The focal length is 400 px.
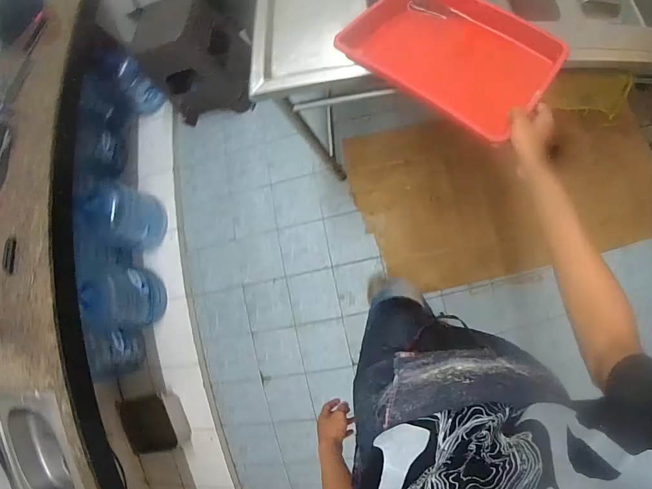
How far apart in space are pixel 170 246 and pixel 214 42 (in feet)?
3.150

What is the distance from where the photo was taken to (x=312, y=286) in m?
1.632

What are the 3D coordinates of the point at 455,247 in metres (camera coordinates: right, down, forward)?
(0.534, 0.013, 1.581)

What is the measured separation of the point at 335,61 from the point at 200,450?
1684 millimetres

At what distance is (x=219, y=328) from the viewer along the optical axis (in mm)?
1697

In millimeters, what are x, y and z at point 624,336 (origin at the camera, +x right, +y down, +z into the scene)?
(325, 109, 339)

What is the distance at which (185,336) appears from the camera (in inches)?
65.07

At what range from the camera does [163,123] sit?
184.5 centimetres

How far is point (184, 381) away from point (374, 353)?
1.260 m

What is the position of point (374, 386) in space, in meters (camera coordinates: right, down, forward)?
(0.071, 0.223, 0.590)

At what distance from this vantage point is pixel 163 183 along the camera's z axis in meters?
1.811

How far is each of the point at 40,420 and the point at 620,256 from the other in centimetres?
234.8

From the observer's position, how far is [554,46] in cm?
53.6

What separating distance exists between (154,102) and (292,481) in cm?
193.3

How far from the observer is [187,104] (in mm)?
1810

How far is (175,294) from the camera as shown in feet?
5.436

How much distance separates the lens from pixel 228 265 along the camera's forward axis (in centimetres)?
171.8
